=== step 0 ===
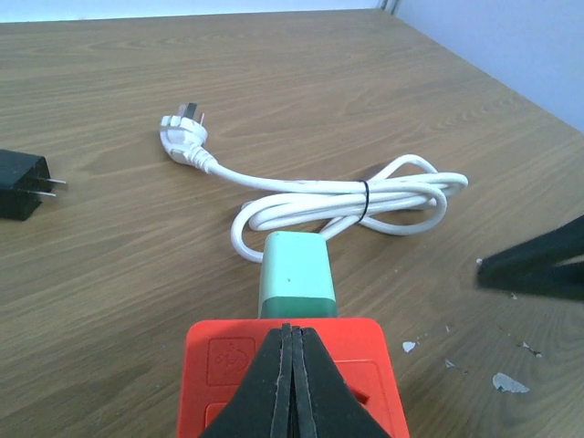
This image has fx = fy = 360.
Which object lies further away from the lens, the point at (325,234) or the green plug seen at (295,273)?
the point at (325,234)
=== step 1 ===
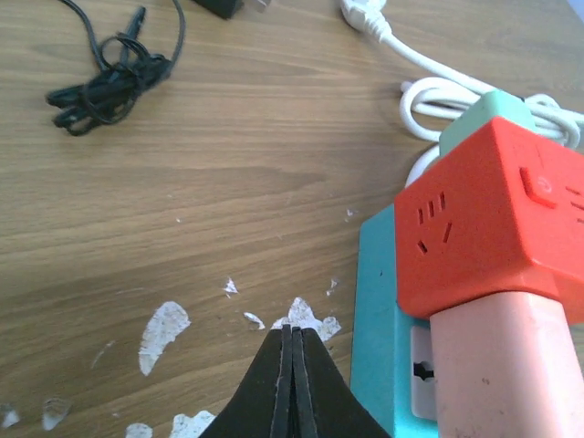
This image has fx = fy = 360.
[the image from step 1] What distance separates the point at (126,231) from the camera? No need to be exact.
roughly 146 mm
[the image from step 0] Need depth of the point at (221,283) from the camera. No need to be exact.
roughly 212 mm
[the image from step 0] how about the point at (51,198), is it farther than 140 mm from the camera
yes
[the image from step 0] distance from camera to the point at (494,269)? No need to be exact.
roughly 143 mm
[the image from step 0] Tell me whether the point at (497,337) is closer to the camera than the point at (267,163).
yes
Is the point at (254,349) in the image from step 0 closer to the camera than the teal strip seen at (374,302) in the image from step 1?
yes
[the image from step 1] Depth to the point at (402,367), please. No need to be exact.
roughly 134 mm
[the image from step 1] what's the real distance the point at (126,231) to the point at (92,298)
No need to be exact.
roughly 29 mm
